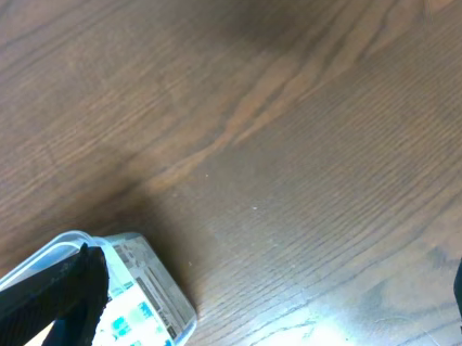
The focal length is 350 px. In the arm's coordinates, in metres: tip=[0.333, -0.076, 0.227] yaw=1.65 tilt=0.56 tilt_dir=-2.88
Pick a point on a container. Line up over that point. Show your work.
Container: pixel (148, 318)
Where the gripper would land: (310, 217)
Gap right in the image ≈ -0.125 m
Gap up in the image ≈ -0.076 m
Image right, in the arm's axes = (cos(yaw), sin(yaw)) = (cos(1.65), sin(1.65)) = (-0.079, 0.997)
Image up, in the arm's axes = (-sin(yaw), cos(yaw)) = (-0.997, -0.079)
Move = gap right * image right + gap up * image up = -0.125 * (-0.079, 0.997) + (-0.076) * (-0.997, -0.079) = (0.086, -0.119) m
Target = tip + move = (0.333, -0.076) + (0.086, -0.119) = (0.419, -0.195) m
Distance to move = sqrt(0.086^2 + (-0.119)^2) = 0.147 m
Lined up before the move (within 0.02 m)? 0.147 >= 0.02, so no
